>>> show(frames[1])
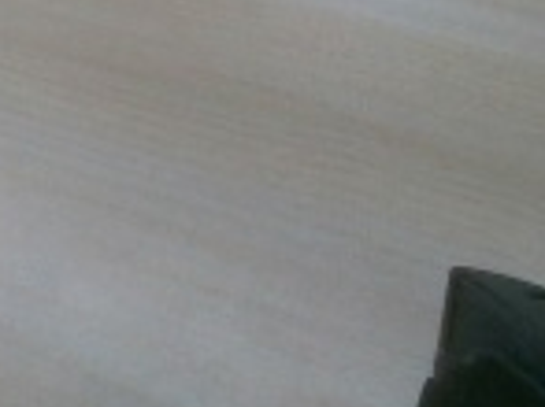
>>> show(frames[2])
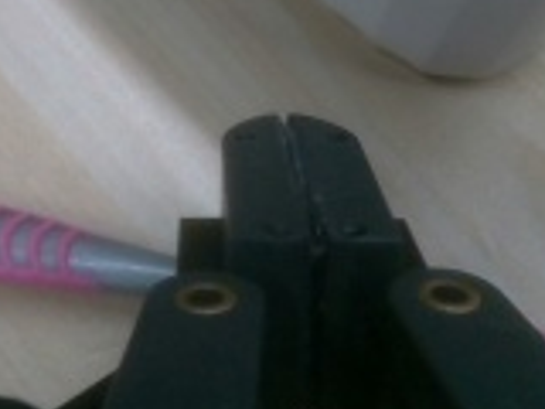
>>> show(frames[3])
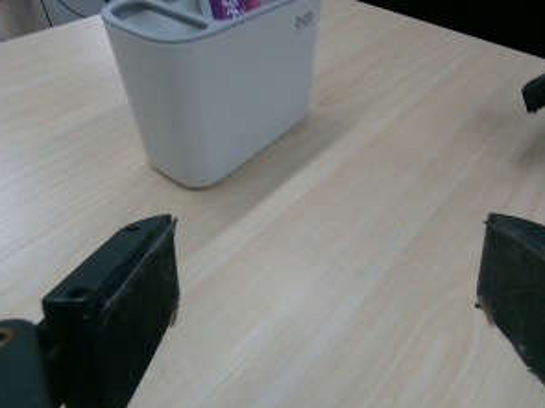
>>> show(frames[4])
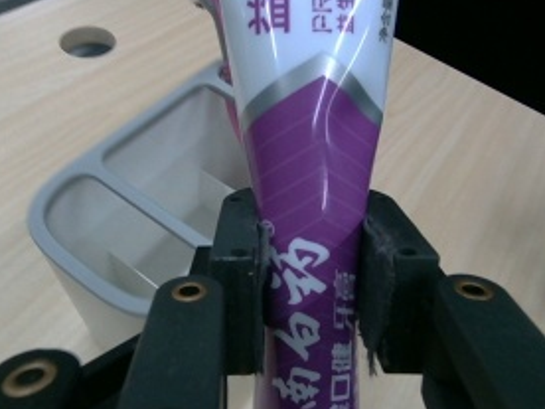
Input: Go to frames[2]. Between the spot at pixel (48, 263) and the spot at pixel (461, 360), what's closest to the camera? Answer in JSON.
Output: {"result": "spot at pixel (461, 360)"}
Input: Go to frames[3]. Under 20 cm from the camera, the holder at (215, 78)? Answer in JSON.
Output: {"result": false}
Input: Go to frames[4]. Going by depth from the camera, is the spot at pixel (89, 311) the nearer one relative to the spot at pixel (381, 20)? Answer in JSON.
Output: {"result": false}
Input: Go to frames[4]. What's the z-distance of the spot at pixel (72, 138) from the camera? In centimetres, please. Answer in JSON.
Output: {"result_cm": 32.4}
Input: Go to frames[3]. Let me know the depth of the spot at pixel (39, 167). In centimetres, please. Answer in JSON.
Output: {"result_cm": 31.3}
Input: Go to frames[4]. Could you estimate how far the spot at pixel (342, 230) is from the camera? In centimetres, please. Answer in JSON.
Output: {"result_cm": 8.0}
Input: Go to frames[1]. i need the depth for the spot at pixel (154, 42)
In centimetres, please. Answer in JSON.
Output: {"result_cm": 16.2}
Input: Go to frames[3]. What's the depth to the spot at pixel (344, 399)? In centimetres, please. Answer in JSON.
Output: {"result_cm": 19.1}
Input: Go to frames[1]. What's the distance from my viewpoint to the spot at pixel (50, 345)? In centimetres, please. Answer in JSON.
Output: {"result_cm": 13.0}
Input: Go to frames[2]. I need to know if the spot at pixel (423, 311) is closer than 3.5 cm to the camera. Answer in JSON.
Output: {"result": false}
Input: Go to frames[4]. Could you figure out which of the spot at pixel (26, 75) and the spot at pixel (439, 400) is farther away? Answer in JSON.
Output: {"result": "spot at pixel (26, 75)"}
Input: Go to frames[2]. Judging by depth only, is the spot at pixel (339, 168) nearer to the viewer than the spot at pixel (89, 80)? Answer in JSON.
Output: {"result": true}
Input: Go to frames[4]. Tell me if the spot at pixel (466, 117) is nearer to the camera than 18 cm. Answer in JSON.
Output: {"result": false}
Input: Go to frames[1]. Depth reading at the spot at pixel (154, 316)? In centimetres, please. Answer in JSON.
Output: {"result_cm": 13.4}
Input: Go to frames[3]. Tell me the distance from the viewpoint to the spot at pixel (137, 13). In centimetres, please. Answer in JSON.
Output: {"result_cm": 25.8}
